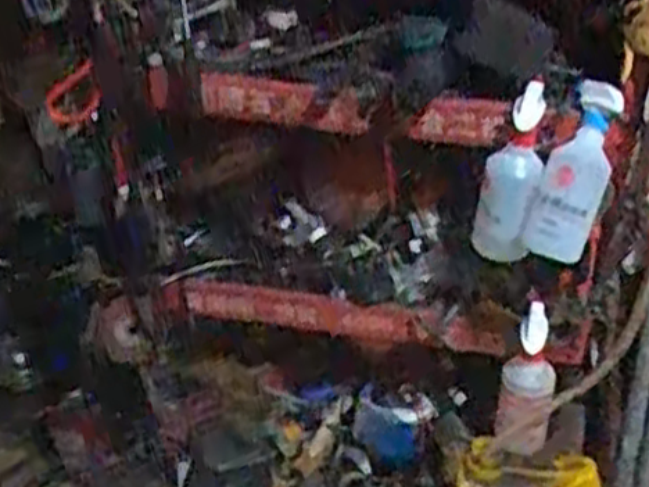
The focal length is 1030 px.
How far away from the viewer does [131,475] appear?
1682 millimetres

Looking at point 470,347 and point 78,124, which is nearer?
point 78,124

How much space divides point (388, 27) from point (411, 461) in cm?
74.0

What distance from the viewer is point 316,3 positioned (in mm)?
1352

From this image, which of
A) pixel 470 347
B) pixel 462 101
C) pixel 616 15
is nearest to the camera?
pixel 616 15

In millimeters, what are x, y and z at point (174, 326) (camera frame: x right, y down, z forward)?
(-237, 131, 1621)

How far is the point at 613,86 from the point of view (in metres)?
1.290

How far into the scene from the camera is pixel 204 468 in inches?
66.67

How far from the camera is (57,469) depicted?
1.668m

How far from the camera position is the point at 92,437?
166.0 centimetres

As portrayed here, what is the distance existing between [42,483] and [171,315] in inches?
14.07

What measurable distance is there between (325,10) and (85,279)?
0.543 metres

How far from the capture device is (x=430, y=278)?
63.56 inches

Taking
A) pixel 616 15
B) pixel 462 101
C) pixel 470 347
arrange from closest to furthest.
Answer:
pixel 616 15
pixel 462 101
pixel 470 347

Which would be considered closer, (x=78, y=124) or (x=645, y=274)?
(x=78, y=124)

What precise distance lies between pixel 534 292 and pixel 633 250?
150 mm

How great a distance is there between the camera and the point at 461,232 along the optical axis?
1.550m

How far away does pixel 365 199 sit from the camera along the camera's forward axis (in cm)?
155.5

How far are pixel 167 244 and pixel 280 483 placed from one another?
0.449m

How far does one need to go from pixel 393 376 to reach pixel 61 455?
0.552 meters

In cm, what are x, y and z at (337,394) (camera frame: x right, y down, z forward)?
(2.2, 24.9, 169.7)

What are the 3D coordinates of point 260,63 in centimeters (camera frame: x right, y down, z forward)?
(-8.6, -24.1, 138.1)

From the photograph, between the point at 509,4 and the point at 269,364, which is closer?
the point at 509,4
